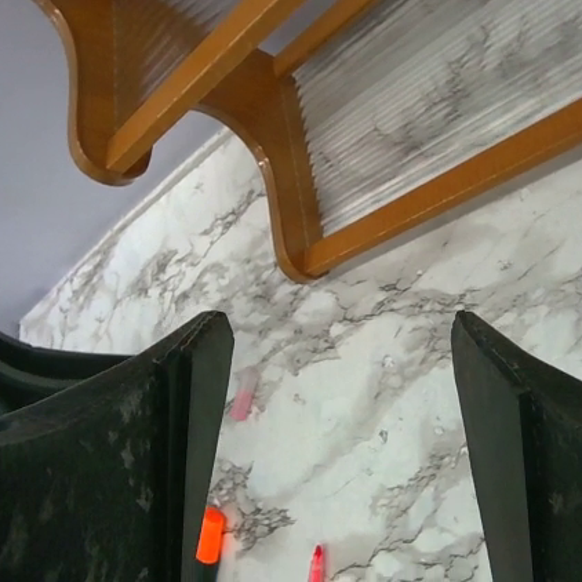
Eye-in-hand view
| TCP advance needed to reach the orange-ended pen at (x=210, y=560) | 6 mm |
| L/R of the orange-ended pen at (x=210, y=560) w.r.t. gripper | left |
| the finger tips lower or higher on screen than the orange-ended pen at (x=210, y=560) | higher |
